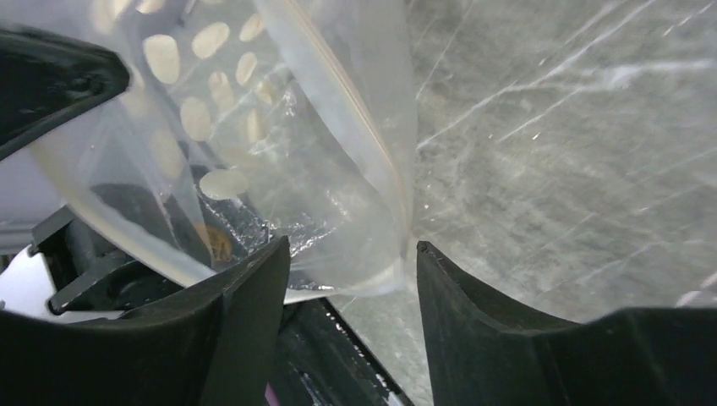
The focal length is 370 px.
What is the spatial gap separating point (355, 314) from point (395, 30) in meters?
0.235

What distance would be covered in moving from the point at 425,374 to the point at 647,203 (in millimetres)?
187

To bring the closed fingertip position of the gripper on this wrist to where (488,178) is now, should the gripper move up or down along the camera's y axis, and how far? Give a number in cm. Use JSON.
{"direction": "up", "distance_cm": 3.5}

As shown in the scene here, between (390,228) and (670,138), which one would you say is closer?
(670,138)

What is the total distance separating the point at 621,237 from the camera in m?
0.221

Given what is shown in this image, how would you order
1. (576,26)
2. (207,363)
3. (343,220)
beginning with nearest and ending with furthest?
(207,363) → (576,26) → (343,220)

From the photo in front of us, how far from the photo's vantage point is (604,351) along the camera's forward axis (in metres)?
0.037

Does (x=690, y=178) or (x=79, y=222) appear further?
(x=79, y=222)

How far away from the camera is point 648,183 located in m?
0.215

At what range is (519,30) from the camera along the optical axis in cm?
25.2

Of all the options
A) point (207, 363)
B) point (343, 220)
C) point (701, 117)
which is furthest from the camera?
point (343, 220)

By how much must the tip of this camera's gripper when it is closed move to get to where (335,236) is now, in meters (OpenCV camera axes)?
(-0.020, 0.011, 0.167)

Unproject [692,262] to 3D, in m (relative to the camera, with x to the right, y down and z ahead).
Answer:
(0.185, 0.035, 0.205)

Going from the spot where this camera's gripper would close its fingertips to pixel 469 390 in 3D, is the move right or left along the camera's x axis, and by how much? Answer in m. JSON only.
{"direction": "right", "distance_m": 0.027}

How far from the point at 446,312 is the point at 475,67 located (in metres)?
0.222

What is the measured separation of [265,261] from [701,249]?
0.238 m

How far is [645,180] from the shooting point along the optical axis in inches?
8.52

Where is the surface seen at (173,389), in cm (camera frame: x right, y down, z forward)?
(-3.3, 3.2, 6.2)

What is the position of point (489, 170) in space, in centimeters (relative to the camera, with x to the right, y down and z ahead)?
(8.8, -2.2, 25.9)

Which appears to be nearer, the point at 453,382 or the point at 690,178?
the point at 453,382

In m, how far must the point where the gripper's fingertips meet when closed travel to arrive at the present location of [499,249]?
0.145

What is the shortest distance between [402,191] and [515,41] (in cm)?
13.3

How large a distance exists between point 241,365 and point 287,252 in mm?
54

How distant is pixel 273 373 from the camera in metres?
0.338

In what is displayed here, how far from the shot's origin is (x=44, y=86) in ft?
0.402

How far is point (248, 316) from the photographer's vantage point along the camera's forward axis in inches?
3.82

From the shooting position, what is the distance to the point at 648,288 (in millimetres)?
214
